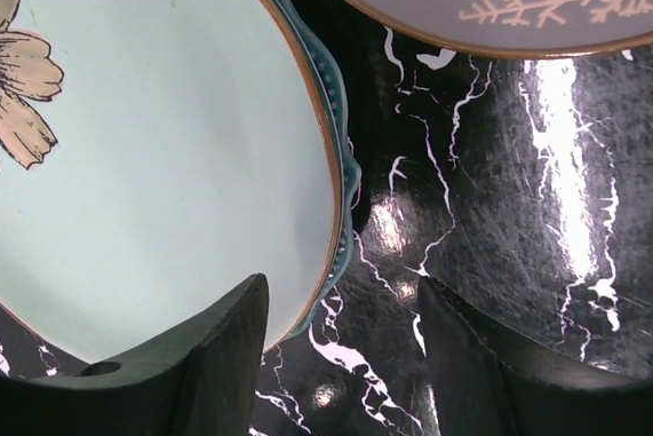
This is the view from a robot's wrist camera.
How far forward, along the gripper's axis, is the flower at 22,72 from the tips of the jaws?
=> About 8.1 centimeters.
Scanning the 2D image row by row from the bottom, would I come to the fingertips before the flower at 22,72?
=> Yes.
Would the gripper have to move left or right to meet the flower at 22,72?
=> Left.
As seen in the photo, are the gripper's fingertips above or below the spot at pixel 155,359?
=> Above.
